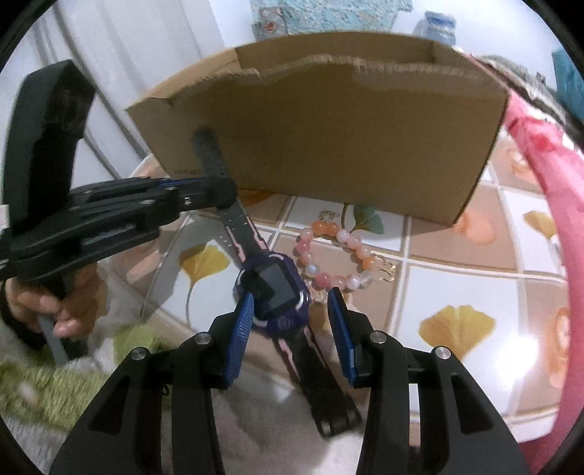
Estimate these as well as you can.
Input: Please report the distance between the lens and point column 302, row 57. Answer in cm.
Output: 24.3 cm
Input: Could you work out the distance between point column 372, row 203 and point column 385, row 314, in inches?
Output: 3.3 in
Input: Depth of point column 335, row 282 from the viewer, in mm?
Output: 140 mm
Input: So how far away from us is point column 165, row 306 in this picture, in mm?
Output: 160 mm
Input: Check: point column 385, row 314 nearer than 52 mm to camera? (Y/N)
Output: N
